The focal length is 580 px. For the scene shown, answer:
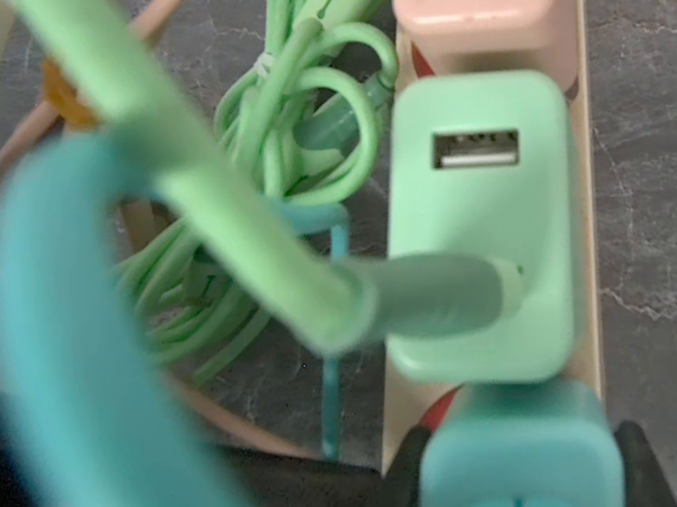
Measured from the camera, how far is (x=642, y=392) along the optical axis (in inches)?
5.27

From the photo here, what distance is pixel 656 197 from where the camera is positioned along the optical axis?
13.3cm

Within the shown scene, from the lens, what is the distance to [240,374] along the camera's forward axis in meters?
0.183

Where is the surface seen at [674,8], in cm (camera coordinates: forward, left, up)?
(13.2, -8.8, 6.0)

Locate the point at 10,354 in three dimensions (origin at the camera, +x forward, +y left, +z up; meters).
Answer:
(0.048, 0.020, -0.005)

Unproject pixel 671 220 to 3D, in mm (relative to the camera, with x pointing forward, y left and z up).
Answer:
(132, -82, 6)

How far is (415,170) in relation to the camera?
80 millimetres

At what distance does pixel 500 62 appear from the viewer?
0.085 m

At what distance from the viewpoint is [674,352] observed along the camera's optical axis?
13.1cm

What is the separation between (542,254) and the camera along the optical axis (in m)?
0.075

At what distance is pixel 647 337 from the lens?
13.4 centimetres

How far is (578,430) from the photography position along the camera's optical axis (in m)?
0.072
